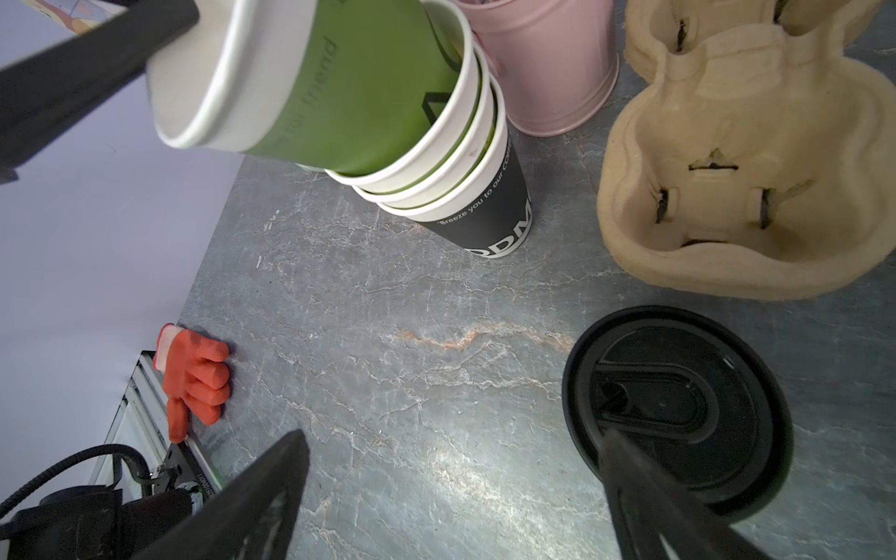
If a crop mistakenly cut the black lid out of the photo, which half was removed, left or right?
Right.

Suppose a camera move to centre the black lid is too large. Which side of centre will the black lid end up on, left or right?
Left.

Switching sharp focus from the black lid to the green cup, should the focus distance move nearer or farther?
Nearer.

